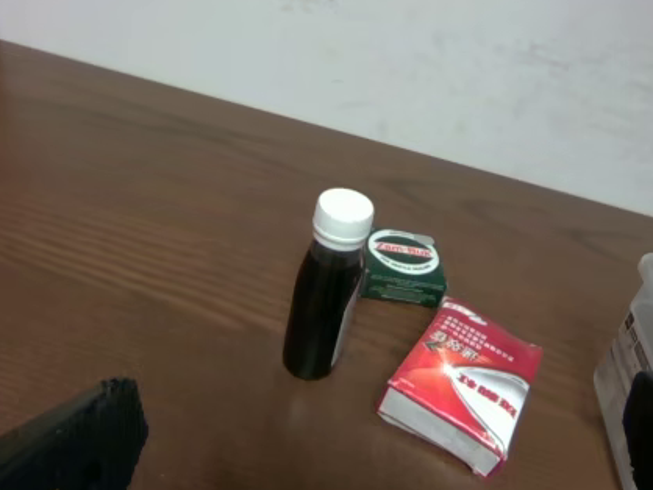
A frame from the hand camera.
The bottle at (325, 292) is located 17.3 cm from the end effector's fingertips.
In this image, the depth of the red box at (456, 390) is roughly 27.3 cm.
Compared with the fingertips, the red box at (456, 390) sits off to the side by 4.6 cm right.
